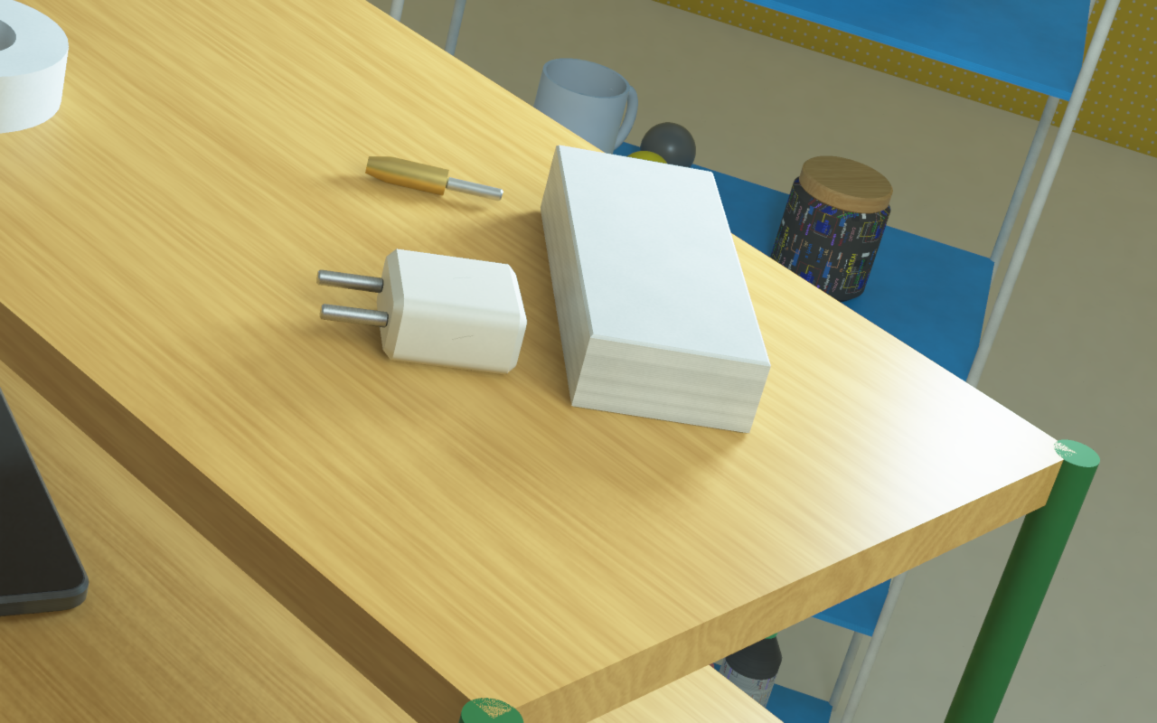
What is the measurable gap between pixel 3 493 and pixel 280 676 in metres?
0.119

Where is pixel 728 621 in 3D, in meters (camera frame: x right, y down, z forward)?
(0.037, 0.065, 0.589)

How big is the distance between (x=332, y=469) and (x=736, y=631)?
11.0cm

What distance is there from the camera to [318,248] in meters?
0.698

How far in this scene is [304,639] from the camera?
0.782 m

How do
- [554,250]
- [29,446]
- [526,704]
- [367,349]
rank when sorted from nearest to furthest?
1. [526,704]
2. [367,349]
3. [554,250]
4. [29,446]

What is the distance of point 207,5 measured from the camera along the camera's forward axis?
83.2 centimetres

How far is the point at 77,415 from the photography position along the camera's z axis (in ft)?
2.026

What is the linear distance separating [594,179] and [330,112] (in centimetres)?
10.5

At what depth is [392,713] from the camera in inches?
29.92

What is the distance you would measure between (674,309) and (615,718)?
7.06 inches

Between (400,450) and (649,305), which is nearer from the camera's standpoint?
(400,450)

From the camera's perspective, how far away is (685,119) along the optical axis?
3.736 meters

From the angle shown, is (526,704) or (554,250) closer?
(526,704)

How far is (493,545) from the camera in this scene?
23.12 inches

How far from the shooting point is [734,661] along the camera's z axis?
235.0 cm

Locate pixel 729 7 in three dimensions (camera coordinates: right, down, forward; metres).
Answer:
(0.264, -0.617, 4.128)

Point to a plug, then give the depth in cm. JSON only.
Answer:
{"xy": [425, 177], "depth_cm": 74.1}
